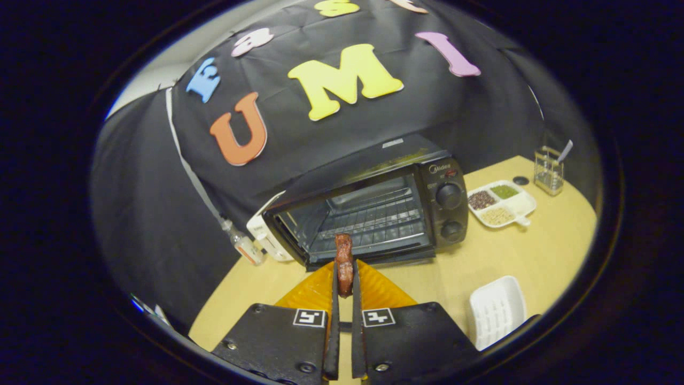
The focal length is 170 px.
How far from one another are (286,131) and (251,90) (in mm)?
298

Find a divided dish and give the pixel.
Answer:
(521, 206)

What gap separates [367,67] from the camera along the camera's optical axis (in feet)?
1.426

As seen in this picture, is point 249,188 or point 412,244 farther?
point 249,188

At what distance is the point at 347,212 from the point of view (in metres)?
0.457

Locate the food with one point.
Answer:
(343, 262)

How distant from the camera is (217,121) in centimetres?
54.7

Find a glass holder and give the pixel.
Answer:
(548, 171)

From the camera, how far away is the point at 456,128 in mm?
475

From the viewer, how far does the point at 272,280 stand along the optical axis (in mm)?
357

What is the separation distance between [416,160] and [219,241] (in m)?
0.962

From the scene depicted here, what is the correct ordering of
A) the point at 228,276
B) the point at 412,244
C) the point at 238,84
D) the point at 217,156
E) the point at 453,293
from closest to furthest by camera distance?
1. the point at 453,293
2. the point at 412,244
3. the point at 228,276
4. the point at 238,84
5. the point at 217,156

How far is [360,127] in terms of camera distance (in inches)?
21.04

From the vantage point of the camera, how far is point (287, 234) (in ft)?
1.005

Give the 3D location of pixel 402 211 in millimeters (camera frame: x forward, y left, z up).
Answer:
(364, -121, -42)

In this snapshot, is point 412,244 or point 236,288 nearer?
point 412,244

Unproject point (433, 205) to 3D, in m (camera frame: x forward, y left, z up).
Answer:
(0.223, -0.123, -0.016)

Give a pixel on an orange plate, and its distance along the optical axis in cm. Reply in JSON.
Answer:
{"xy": [315, 291], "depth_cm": 9.0}

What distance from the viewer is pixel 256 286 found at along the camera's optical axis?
13.48 inches

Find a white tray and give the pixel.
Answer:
(497, 310)

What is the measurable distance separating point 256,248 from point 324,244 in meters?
0.265

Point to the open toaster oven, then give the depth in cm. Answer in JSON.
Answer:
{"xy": [369, 214], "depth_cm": 40.7}

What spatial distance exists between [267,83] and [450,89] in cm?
69.8
